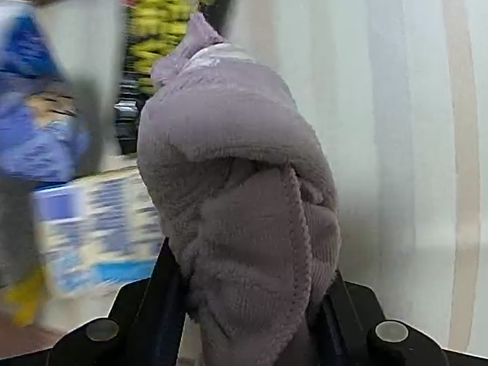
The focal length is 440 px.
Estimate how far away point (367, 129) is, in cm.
20.1
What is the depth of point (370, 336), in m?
0.075
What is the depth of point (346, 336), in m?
0.077
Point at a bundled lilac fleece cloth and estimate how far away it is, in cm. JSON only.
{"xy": [249, 194], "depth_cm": 8.6}
